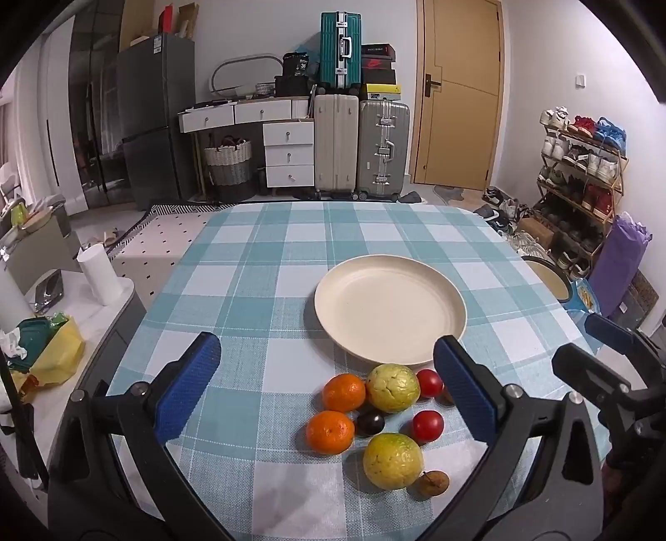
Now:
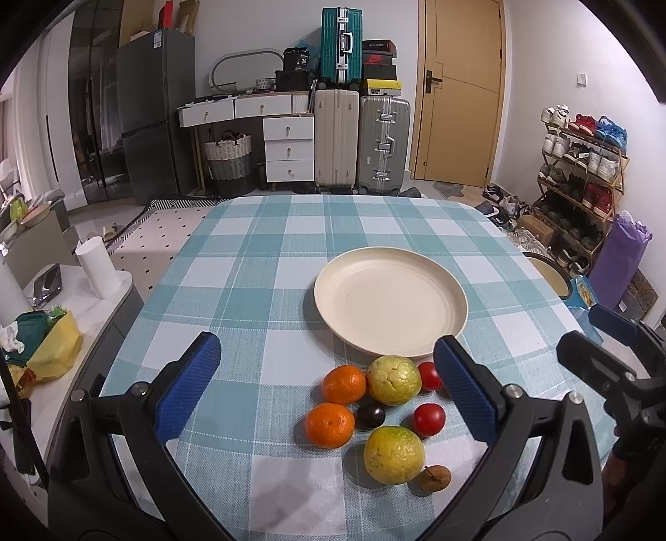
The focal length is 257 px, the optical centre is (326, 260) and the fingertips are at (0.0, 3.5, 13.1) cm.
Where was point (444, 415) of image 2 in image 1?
[442, 422]
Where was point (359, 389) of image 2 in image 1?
[359, 397]
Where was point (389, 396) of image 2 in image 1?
[388, 404]
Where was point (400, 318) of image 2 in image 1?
[400, 326]
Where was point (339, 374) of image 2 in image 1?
[339, 383]
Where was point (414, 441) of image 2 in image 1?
[412, 448]
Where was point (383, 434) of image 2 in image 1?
[382, 441]
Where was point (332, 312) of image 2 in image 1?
[333, 320]
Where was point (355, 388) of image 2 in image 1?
[355, 396]
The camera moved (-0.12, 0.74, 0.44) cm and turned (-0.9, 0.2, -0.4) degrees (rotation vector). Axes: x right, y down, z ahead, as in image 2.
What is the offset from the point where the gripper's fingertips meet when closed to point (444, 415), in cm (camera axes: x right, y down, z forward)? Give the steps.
In image 1: (442, 422)
Lens distortion: too large to triangulate
Depth ≈ 20.3 cm
Right of the camera ≈ 11.8 cm
Down from the camera ≈ 15.6 cm
From the fingertips = (right, down, depth) − fingertips = (11.8, 15.6, 20.3) − (0.0, 3.5, 13.1) = (11.8, 12.1, 7.2) cm
Between the fingers? no
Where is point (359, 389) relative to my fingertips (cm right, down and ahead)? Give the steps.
In image 1: (359, 397)
Lens distortion: too large to triangulate
Depth ≈ 22.8 cm
Right of the camera ≈ 3.3 cm
Down from the camera ≈ 12.6 cm
From the fingertips = (right, down, depth) − fingertips = (3.3, 12.6, 22.8) − (0.0, 3.5, 13.1) = (3.3, 9.1, 9.7) cm
Between the fingers? no
